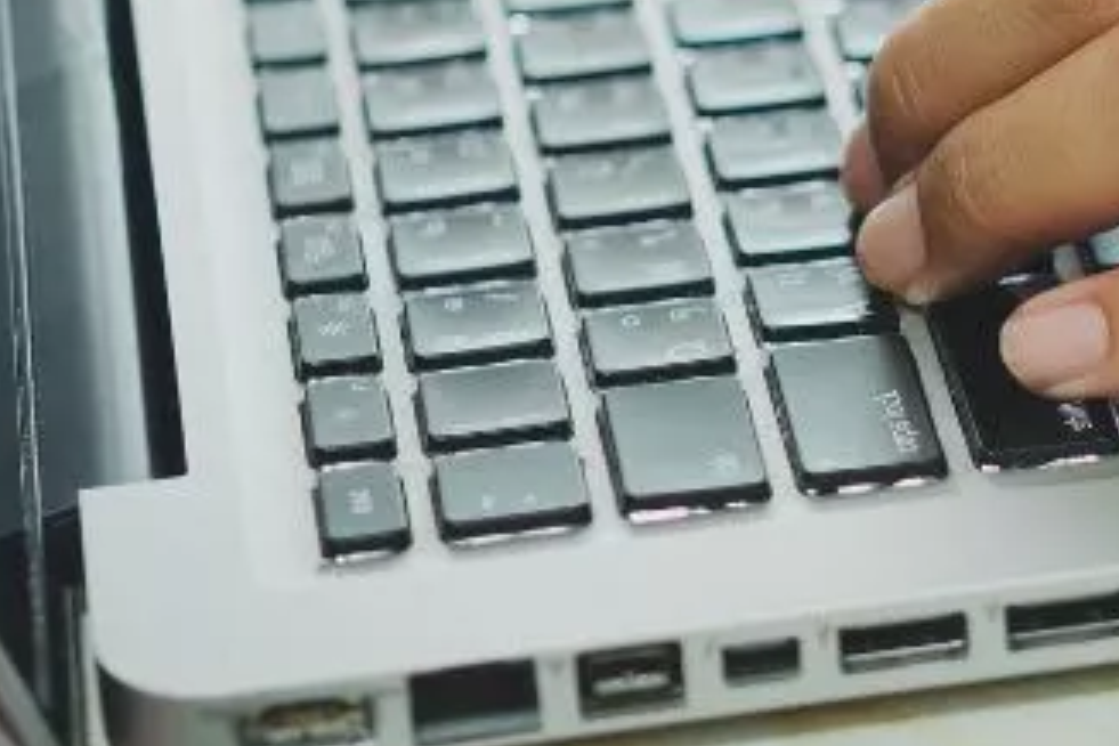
* **the laptop keyboard located at column 586, row 63 distance from viewpoint:** 69.2 centimetres
* **the black key located at column 1004, row 398 depth:** 62.4 centimetres
